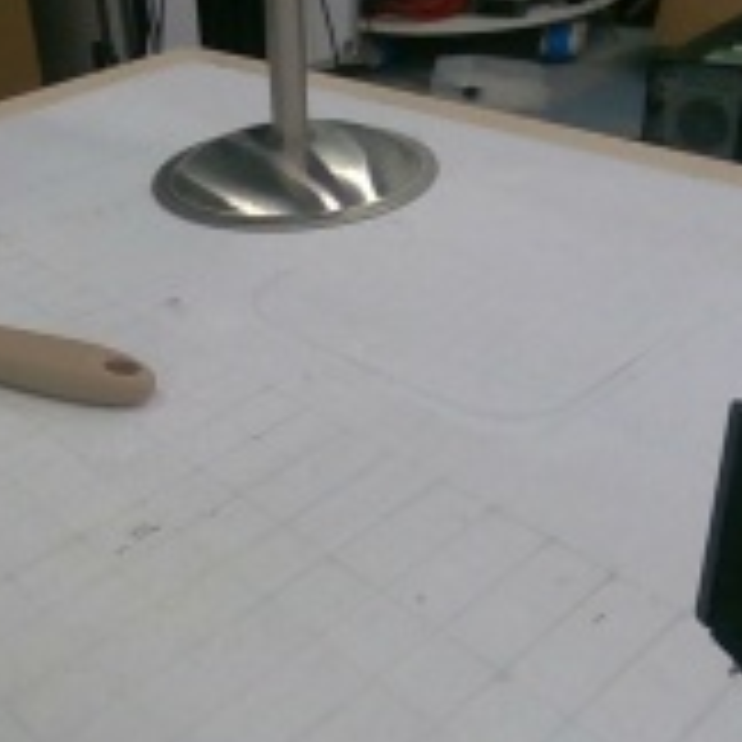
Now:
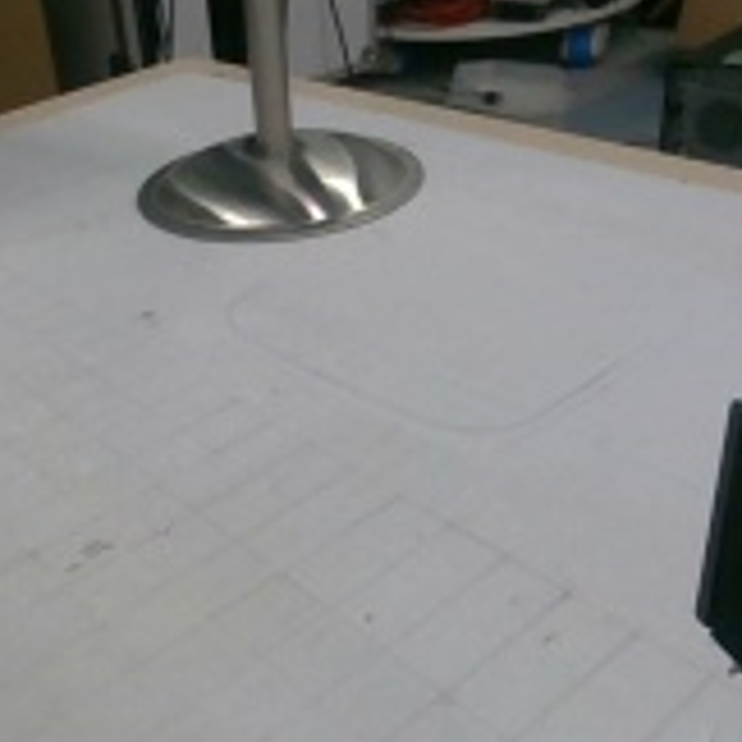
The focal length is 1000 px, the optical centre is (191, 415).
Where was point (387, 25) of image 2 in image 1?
[367, 18]
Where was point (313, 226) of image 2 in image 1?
[328, 217]
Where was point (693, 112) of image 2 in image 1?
[674, 109]
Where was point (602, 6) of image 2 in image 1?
[581, 3]
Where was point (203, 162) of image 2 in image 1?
[216, 151]
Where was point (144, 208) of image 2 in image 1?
[159, 195]
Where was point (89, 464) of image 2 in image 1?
[128, 449]
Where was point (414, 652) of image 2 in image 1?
[468, 631]
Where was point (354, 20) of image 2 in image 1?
[338, 13]
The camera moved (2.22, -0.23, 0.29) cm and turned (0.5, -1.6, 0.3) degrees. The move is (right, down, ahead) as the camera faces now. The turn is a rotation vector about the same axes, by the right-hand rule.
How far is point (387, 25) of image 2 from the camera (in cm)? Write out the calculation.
Match in image 1: (367, 18)
Lens distortion: small
With the camera's turn undone = (367, 18) rotated by (-0.5, 1.6, -0.3) degrees = (393, 25)
Shift in x = 393 - 387 = 6 px, too small to triangulate
Depth ≈ 272.9 cm
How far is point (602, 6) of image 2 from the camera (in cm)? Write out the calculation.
Match in image 1: (581, 3)
Lens distortion: small
With the camera's turn undone = (581, 3) rotated by (-0.5, 1.6, -0.3) degrees = (610, 6)
Shift in x = 610 - 602 = 8 px, too small to triangulate
Depth ≈ 275.4 cm
